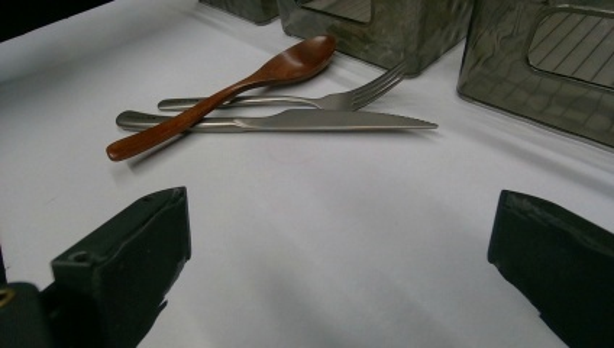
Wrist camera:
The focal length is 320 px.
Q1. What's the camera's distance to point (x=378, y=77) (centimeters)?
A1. From where the picture was taken, point (x=378, y=77) is about 21.1 cm away.

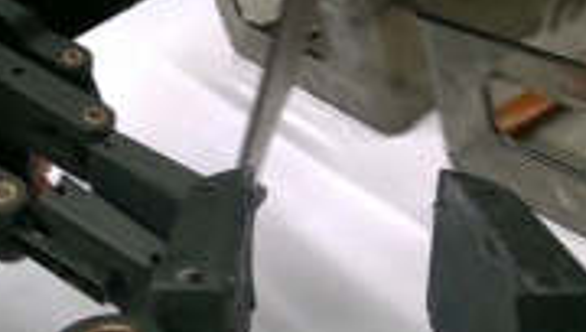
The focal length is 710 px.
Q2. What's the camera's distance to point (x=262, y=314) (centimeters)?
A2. From where the picture was taken, point (x=262, y=314) is about 27.1 cm away.

